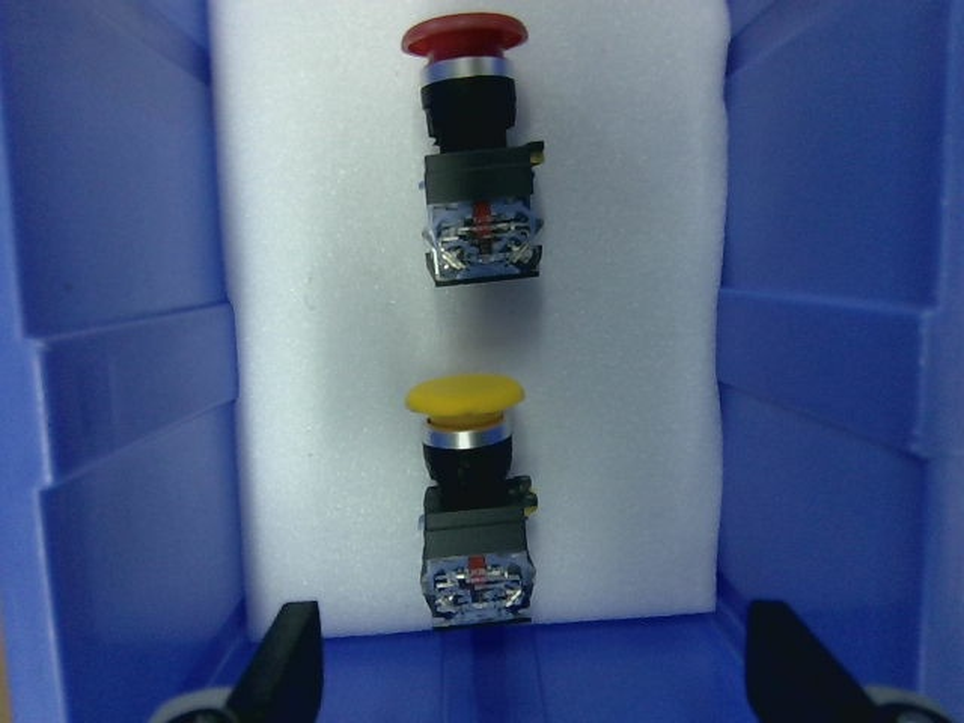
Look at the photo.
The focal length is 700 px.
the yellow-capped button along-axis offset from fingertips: 6.7 centimetres
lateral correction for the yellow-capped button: left
